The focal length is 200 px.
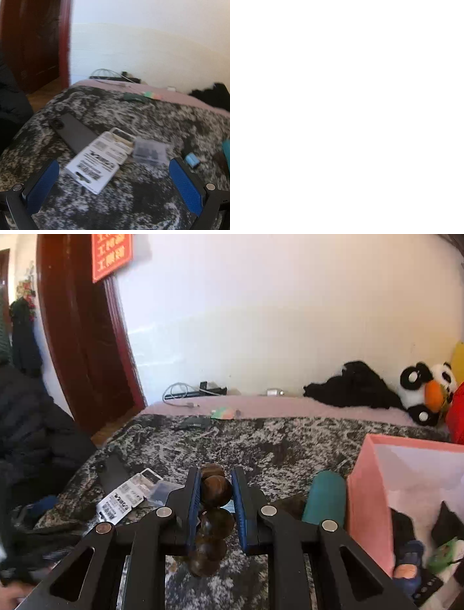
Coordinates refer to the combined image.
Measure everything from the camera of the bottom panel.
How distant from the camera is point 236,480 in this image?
0.106m

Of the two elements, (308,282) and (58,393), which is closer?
(308,282)

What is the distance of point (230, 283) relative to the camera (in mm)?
588

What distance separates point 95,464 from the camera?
0.441 m

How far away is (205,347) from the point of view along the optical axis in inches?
29.49

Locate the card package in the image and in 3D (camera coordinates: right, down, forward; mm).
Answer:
(122, 498), at (-218, 157, 341)

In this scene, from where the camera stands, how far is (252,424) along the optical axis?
540 millimetres

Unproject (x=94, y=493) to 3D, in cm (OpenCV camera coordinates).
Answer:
(-30.8, 16.3, 35.4)

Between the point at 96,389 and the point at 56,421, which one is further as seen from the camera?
the point at 96,389

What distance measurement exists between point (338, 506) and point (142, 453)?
1.493ft

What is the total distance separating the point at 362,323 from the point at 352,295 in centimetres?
10.2

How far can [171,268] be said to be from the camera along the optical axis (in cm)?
59.6

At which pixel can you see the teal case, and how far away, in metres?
(325, 498), 0.276 metres

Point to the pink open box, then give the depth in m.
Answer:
(368, 489), 0.222 m

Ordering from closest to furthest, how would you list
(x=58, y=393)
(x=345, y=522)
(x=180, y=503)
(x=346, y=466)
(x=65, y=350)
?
(x=180, y=503)
(x=345, y=522)
(x=346, y=466)
(x=65, y=350)
(x=58, y=393)

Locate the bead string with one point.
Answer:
(215,490)

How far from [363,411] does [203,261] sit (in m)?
0.755

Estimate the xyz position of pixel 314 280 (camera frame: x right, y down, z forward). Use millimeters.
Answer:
(284, -466, 502)

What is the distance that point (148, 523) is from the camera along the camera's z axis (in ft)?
0.216

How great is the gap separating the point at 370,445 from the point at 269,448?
0.786 feet

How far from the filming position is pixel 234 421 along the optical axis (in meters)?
0.562
